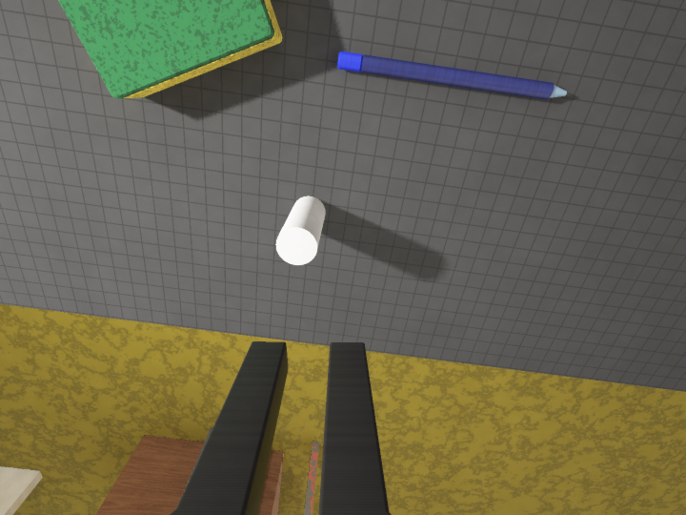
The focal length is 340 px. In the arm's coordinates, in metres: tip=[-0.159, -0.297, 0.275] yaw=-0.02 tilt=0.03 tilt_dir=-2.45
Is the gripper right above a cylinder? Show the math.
Cylinder: at (301, 232)
Where the gripper would land: (337, 188)
Gap right in the picture ≈ -0.019 m
Gap up in the picture ≈ -0.008 m
Picture right, in the arm's axes = (cos(yaw), sin(yaw)) = (cos(-0.02), sin(-0.02)) = (1.000, -0.020)
Picture up, in the arm's axes = (-sin(yaw), cos(yaw)) = (0.020, 1.000)
Move = gap right * picture right + gap up * picture up = -0.019 * (1.000, -0.020) + (-0.008) * (0.020, 1.000) = (-0.019, -0.008) m
Goal = tip + move = (-0.159, -0.297) + (-0.019, -0.008) = (-0.178, -0.305) m
Length of the move = sqrt((-0.019)^2 + (-0.008)^2) = 0.021 m
Lined up (within 0.02 m)? 0.021 >= 0.02, so no
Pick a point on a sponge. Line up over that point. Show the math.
Sponge: at (168, 38)
Where the gripper would land: (337, 188)
Gap right in the picture ≈ -0.093 m
Gap up in the picture ≈ 0.091 m
Picture right, in the arm's axes = (cos(yaw), sin(yaw)) = (cos(-0.02), sin(-0.02)) = (1.000, -0.020)
Picture up, in the arm's axes = (-sin(yaw), cos(yaw)) = (0.020, 1.000)
Move = gap right * picture right + gap up * picture up = -0.093 * (1.000, -0.020) + 0.091 * (0.020, 1.000) = (-0.091, 0.093) m
Goal = tip + move = (-0.159, -0.297) + (-0.091, 0.093) = (-0.250, -0.204) m
Length of the move = sqrt((-0.091)^2 + 0.093^2) = 0.130 m
Lined up before the move (within 0.02 m)? 0.130 >= 0.02, so no
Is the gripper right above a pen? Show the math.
Pen: at (449, 75)
Where the gripper would land: (337, 188)
Gap right in the picture ≈ 0.069 m
Gap up in the picture ≈ 0.074 m
Picture right, in the arm's axes = (cos(yaw), sin(yaw)) = (cos(-0.02), sin(-0.02)) = (1.000, -0.020)
Picture up, in the arm's axes = (-sin(yaw), cos(yaw)) = (0.020, 1.000)
Move = gap right * picture right + gap up * picture up = 0.069 * (1.000, -0.020) + 0.074 * (0.020, 1.000) = (0.070, 0.073) m
Goal = tip + move = (-0.159, -0.297) + (0.070, 0.073) = (-0.089, -0.224) m
Length of the move = sqrt(0.070^2 + 0.073^2) = 0.101 m
Lined up (within 0.02 m)? 0.101 >= 0.02, so no
